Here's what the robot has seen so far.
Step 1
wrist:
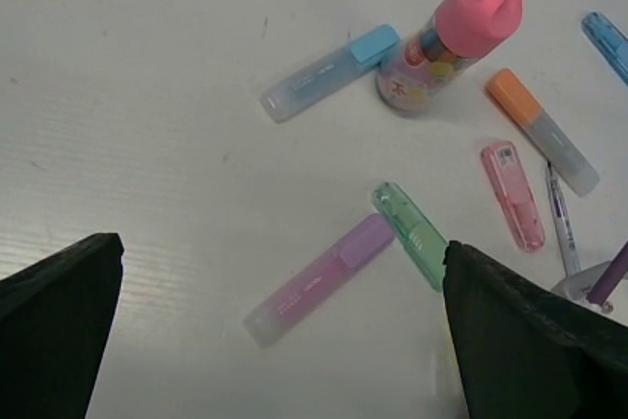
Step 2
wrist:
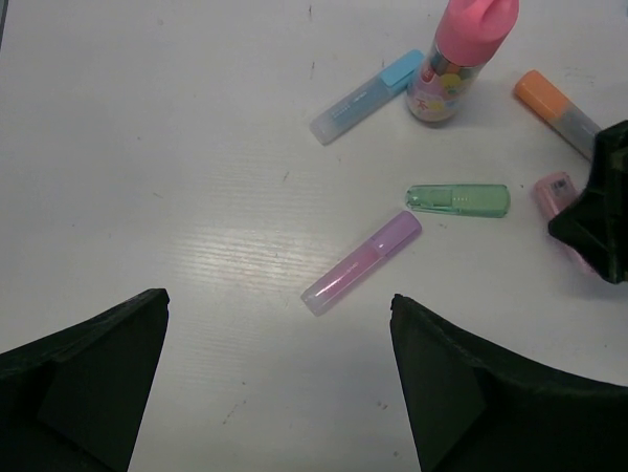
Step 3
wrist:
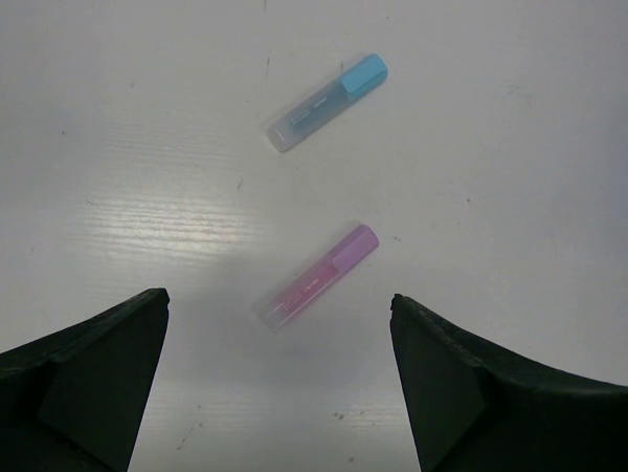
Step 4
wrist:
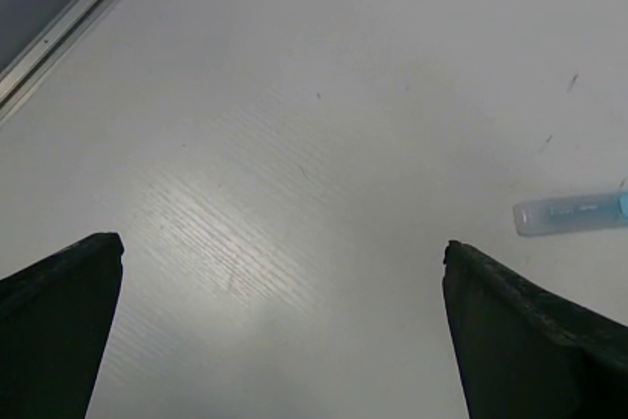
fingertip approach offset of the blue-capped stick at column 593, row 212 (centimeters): 16.5
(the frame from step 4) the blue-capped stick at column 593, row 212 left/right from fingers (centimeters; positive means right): +20.6
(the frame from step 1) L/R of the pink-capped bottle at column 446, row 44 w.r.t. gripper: right
